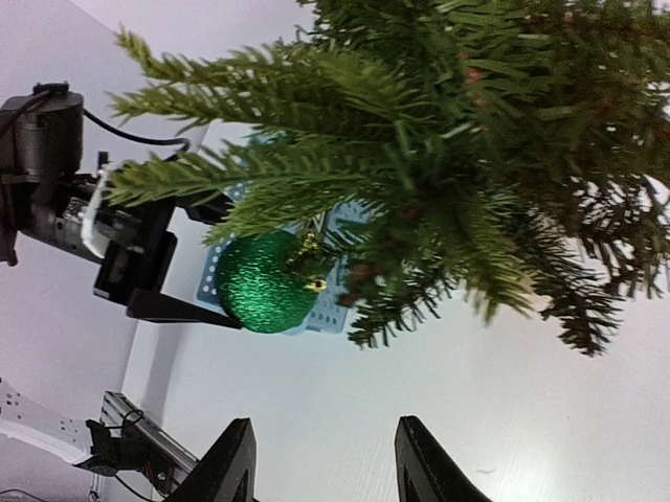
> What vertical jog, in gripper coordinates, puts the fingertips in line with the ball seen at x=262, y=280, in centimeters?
3.1 centimeters down
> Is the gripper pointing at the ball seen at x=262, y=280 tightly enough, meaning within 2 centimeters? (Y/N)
N
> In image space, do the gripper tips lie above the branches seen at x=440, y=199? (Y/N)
N
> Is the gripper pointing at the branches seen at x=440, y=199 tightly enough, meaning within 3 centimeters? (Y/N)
N
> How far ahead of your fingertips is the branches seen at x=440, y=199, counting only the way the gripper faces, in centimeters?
~3.7 centimeters
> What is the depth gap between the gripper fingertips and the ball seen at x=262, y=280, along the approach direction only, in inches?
~5.4 inches
